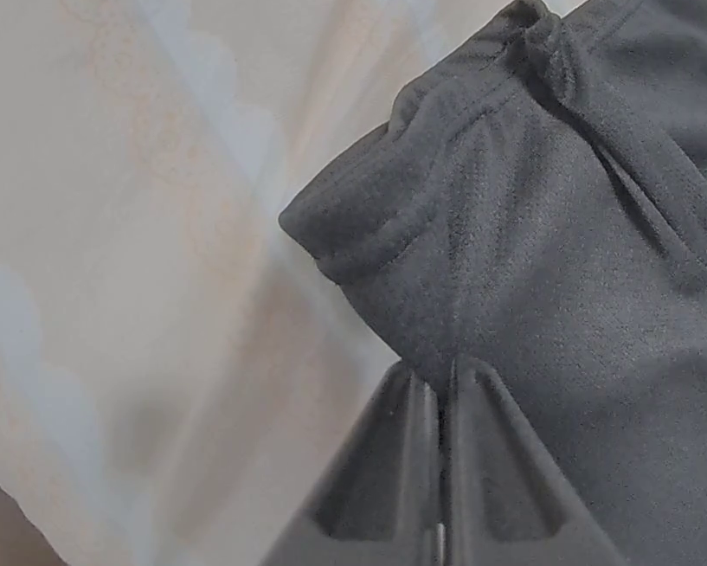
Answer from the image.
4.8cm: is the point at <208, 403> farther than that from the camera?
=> yes
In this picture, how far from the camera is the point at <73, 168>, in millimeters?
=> 108mm
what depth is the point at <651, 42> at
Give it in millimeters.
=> 146mm
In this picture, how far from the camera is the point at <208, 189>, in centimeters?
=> 11.6cm
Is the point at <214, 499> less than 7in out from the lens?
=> yes
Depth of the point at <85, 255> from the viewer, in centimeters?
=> 10.8cm
